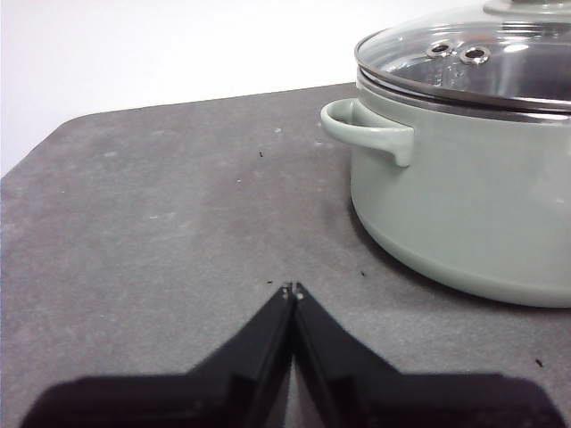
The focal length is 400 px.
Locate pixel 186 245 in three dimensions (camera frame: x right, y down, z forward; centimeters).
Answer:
(-9.5, 2.8, 36.5)

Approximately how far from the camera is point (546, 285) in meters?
0.233

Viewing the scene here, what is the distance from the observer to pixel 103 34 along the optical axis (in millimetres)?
670

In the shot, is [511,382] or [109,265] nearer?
[511,382]

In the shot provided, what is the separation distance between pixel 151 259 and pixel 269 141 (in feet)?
0.862

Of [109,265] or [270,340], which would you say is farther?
[109,265]

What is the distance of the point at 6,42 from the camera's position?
64.8 centimetres

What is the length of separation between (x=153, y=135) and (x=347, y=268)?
1.395 feet

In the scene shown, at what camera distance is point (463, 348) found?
24.6 centimetres

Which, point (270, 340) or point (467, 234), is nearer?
point (270, 340)

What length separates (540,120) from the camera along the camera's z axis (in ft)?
0.635

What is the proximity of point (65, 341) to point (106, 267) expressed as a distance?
7.9cm

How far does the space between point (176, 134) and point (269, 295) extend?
392 millimetres

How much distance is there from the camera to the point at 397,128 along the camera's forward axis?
0.780 ft

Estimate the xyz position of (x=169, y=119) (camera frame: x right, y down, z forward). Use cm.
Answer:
(-20.2, -15.8, 67.2)

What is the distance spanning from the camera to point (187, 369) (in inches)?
9.91

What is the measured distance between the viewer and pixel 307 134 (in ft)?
1.849
